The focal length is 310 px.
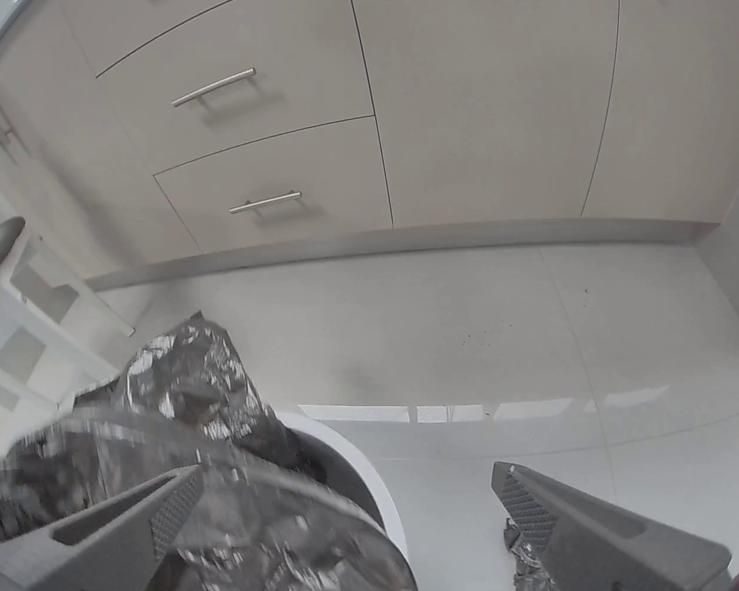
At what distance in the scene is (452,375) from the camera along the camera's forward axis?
0.500 metres

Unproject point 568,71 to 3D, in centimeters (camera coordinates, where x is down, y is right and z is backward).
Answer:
(-32.9, 29.5, -34.9)

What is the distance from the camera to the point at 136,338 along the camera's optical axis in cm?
69.0

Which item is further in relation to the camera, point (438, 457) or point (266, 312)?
point (266, 312)

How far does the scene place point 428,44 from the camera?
35.3cm

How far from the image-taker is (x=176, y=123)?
1.423 feet

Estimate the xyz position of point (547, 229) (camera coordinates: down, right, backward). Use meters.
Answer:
(-0.149, 0.398, -0.630)

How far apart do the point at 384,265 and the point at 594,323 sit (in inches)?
17.80

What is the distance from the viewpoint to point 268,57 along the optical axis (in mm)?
367

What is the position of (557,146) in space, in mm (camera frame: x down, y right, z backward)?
(-249, 313, -441)

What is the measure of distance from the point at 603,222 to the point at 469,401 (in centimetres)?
50.6

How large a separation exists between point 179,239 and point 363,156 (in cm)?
47.3

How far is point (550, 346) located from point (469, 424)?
209 mm

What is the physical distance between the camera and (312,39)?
0.351 meters

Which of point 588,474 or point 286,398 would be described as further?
point 286,398

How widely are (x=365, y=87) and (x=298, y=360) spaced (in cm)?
48.0

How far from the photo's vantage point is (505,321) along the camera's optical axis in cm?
55.0

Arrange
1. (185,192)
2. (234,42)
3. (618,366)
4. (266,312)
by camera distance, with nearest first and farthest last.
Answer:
(234,42), (618,366), (185,192), (266,312)

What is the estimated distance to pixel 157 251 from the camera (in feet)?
2.194

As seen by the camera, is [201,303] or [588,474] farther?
[201,303]

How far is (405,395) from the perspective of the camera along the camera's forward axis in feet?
1.605

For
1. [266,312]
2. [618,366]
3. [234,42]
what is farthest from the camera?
[266,312]

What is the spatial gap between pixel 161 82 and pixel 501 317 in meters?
0.725
